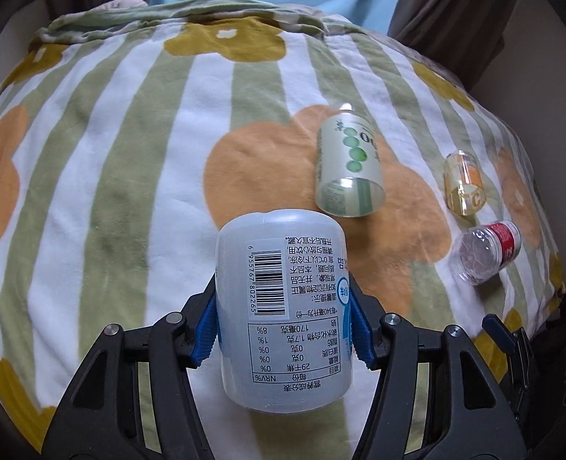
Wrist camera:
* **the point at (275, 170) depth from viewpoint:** 21.6 cm.
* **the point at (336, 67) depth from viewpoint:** 33.7 cm.
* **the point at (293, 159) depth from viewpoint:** 22.7 cm.
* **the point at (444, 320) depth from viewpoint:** 17.3 cm.
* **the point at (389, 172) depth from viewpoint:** 24.4 cm.
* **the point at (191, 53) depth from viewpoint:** 27.1 cm.
